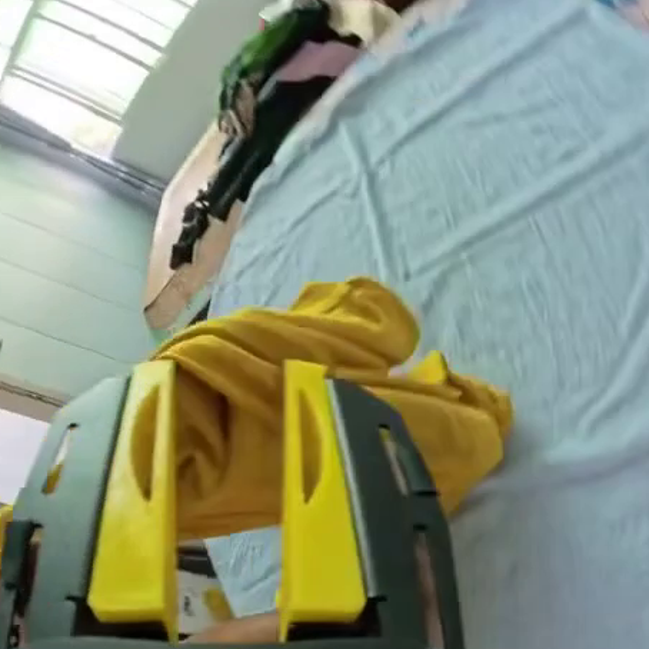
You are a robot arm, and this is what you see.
The distance between the lens and the point at (212,30) is two hundred sixty-nine centimetres.
The photo places the point at (512,167) at a depth of fifty centimetres.
A straight line from the point at (220,103) to the point at (526,385) would be one hundred ninety-seven centimetres long.
Subtracting the depth of the point at (220,103) from that of the point at (93,309) gives eighty-eight centimetres.
Measured from the camera, the closer of the point at (526,385) and the point at (42,278) is the point at (526,385).
The point at (99,79) sits two hundred ninety centimetres from the camera.
